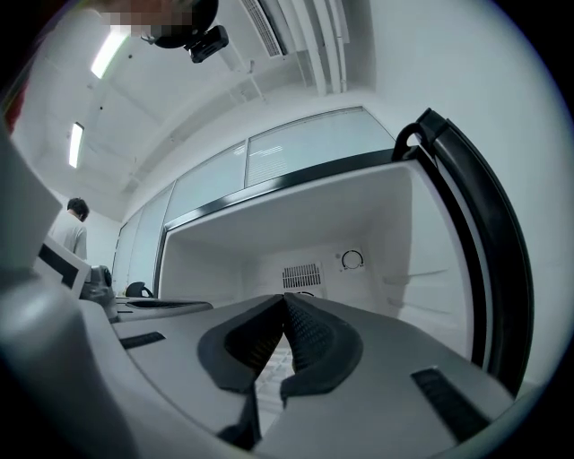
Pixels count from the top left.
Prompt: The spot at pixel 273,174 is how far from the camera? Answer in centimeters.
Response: Approximately 85 cm.

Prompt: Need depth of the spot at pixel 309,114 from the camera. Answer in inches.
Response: Roughly 37 in from the viewpoint.

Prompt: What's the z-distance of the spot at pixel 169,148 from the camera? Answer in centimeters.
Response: Approximately 172 cm.

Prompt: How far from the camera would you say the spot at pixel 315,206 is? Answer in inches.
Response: The camera is 6 in from the spot at pixel 315,206.

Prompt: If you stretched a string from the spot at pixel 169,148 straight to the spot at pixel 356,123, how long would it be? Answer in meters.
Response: Estimated: 2.79 m.

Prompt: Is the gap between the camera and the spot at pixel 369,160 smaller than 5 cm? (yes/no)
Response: no

